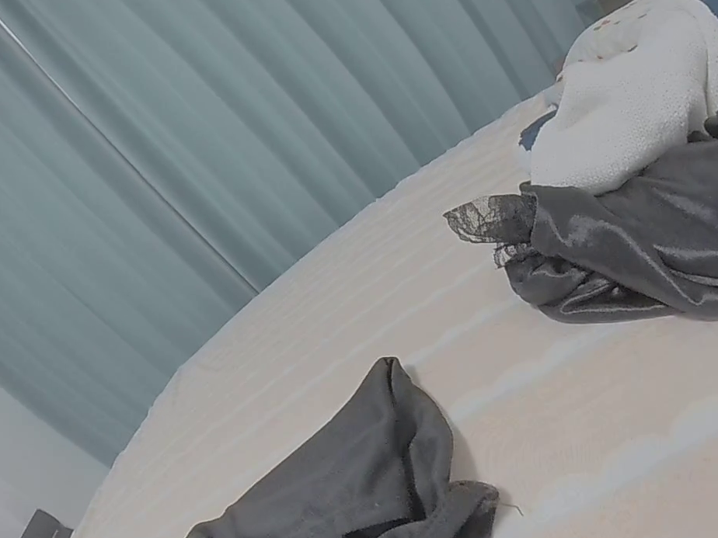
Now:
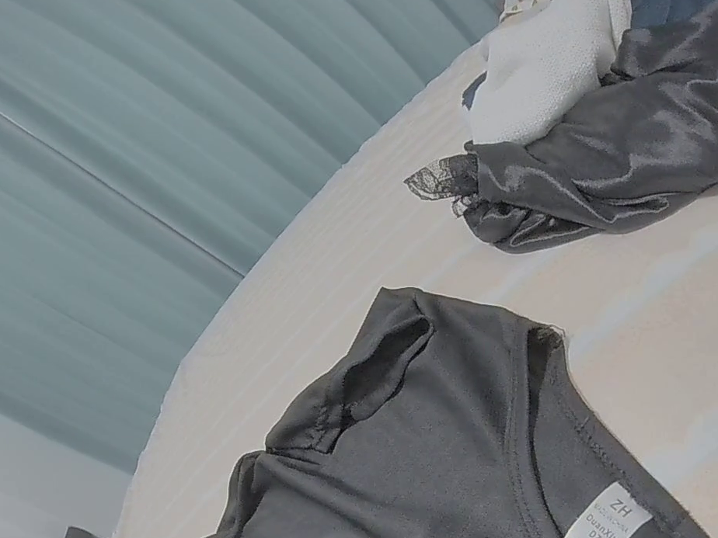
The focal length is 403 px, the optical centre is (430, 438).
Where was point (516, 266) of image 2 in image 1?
[564, 339]
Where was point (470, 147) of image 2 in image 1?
[527, 188]
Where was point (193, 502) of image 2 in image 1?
[152, 528]
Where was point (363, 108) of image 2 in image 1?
[407, 147]
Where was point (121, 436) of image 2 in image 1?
[107, 429]
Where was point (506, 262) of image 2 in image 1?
[551, 331]
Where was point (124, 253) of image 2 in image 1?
[145, 246]
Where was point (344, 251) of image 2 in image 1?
[362, 285]
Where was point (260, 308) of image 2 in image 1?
[265, 330]
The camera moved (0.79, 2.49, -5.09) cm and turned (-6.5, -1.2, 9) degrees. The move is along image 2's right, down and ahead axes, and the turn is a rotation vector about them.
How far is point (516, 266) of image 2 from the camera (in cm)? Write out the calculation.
Same point in image 1: (564, 339)
Lens distortion: too large to triangulate
Estimated depth ≈ 23.9 cm
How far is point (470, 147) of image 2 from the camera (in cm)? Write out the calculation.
Same point in image 1: (527, 188)
Lens distortion: too large to triangulate
Estimated depth ≈ 24.2 cm
